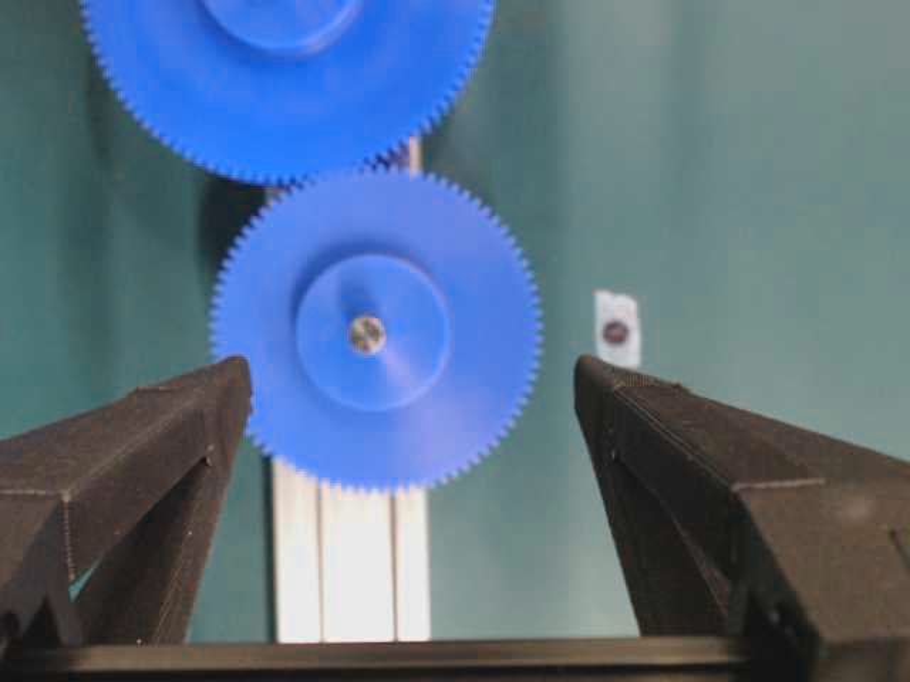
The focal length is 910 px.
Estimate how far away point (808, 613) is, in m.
0.086
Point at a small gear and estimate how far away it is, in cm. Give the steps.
Pixel: (377, 294)
Edges: (212, 330), (541, 330)
Size in pixels = 541 - 212 = 329 px
Physical size: about 12.8 cm
Depth = focal length * physical size / size in pixels = 910 * 12.8 / 329 = 35.4 cm
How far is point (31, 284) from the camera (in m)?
0.408
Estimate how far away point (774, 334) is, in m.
0.401
